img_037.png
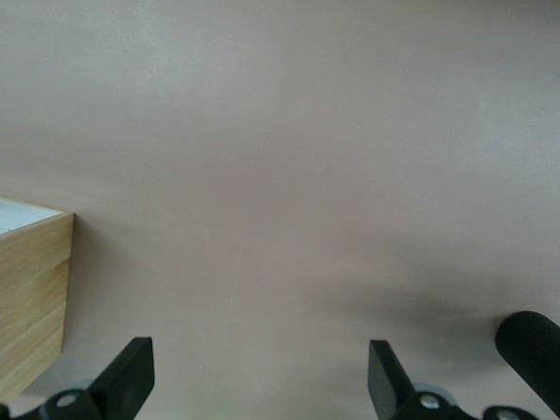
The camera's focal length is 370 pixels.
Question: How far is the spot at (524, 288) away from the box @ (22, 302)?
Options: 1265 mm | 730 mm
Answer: 730 mm

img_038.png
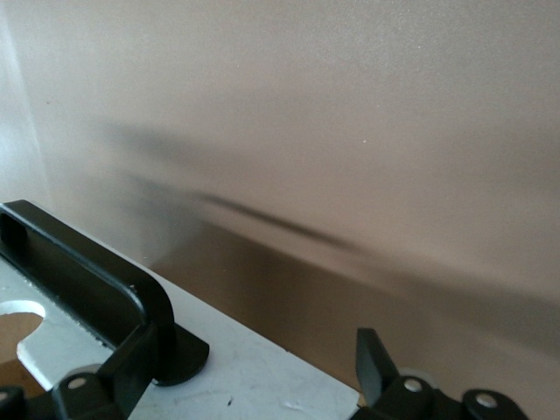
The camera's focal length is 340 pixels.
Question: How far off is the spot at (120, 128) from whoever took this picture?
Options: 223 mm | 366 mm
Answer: 366 mm

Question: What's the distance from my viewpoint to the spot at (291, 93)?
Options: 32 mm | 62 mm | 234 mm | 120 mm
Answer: 234 mm

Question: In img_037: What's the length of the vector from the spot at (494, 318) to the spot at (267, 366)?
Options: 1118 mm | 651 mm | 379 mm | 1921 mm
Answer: 379 mm

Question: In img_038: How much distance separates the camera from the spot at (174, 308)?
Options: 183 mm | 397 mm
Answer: 183 mm

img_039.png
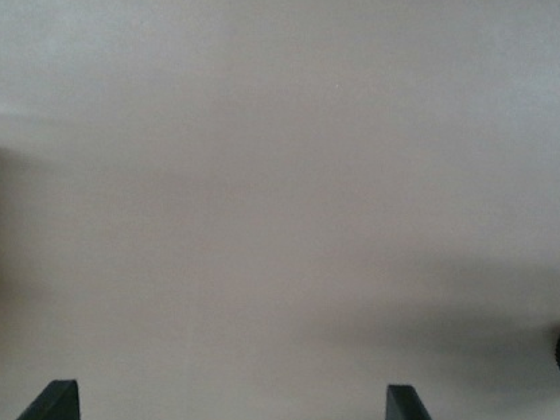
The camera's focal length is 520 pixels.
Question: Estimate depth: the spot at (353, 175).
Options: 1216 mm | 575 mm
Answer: 575 mm

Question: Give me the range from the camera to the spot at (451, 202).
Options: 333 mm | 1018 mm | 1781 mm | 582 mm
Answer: 582 mm

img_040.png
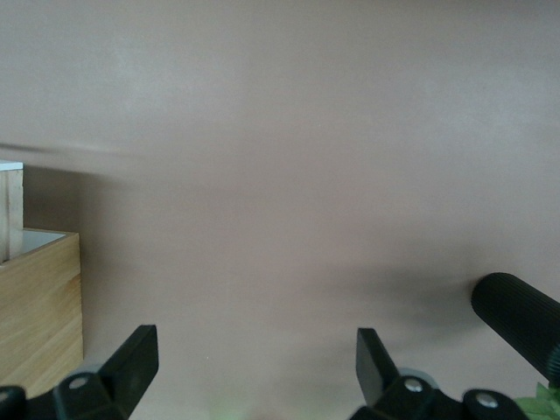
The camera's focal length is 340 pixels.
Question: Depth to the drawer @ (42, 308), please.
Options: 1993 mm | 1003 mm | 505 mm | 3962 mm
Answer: 505 mm

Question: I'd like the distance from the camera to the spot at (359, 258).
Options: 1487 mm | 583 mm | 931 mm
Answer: 583 mm

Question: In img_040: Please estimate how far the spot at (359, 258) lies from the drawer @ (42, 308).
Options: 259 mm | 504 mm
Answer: 504 mm

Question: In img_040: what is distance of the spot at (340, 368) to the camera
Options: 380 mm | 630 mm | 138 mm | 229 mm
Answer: 630 mm

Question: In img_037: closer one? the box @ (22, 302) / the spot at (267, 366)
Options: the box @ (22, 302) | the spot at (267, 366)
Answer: the box @ (22, 302)

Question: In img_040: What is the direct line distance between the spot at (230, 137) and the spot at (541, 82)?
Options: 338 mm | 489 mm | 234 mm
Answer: 489 mm

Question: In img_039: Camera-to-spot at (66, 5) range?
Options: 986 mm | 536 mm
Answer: 536 mm

